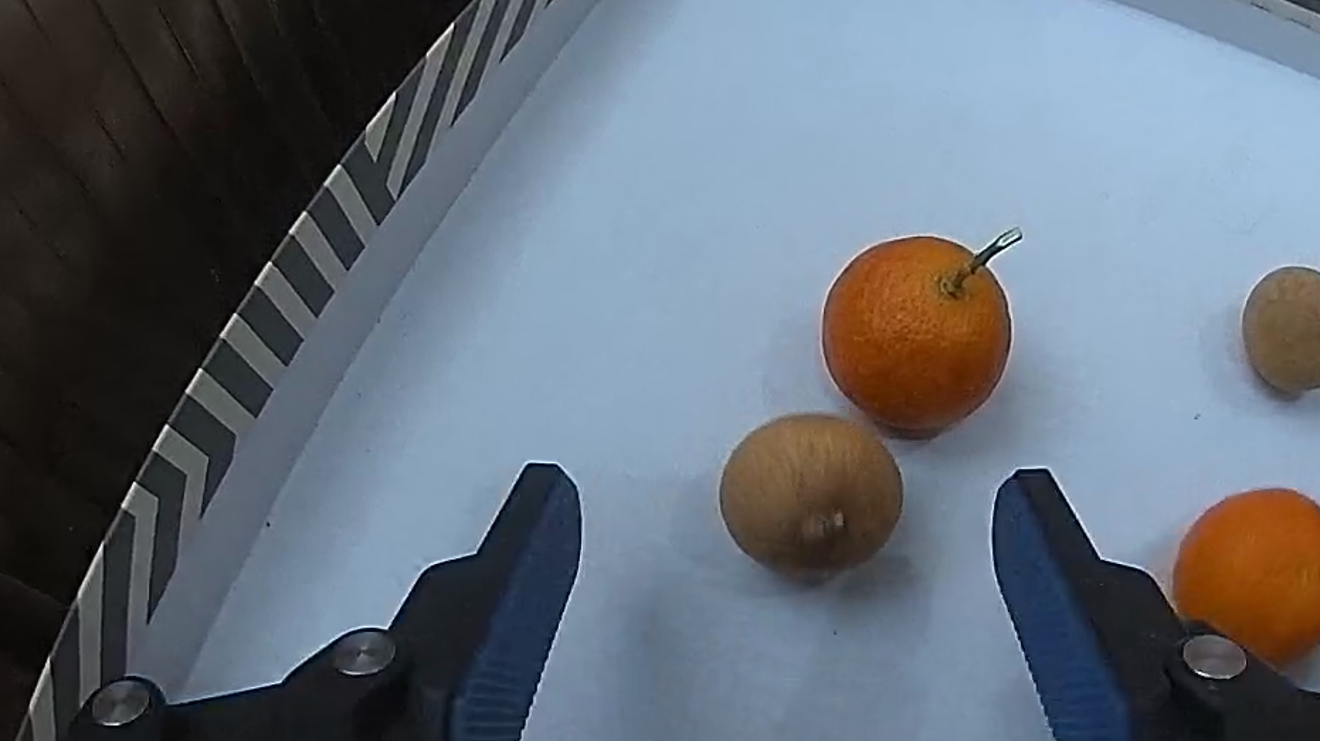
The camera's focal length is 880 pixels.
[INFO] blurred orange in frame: Yes.
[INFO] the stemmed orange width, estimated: 3.1 centimeters.
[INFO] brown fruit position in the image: (811, 496)
